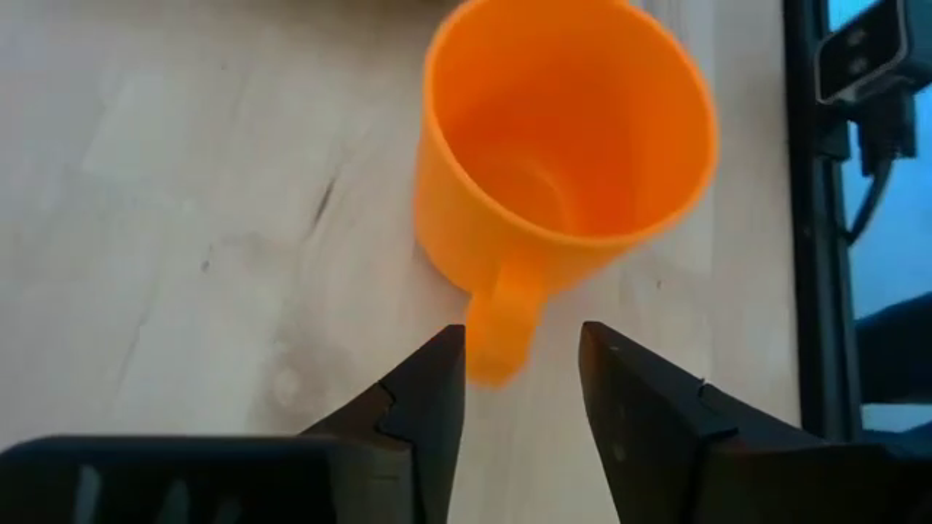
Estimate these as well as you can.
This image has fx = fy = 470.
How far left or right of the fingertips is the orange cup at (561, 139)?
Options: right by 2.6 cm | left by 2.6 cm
right by 2.6 cm
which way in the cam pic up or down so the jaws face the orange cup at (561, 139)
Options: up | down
up
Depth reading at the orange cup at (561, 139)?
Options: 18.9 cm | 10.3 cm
18.9 cm
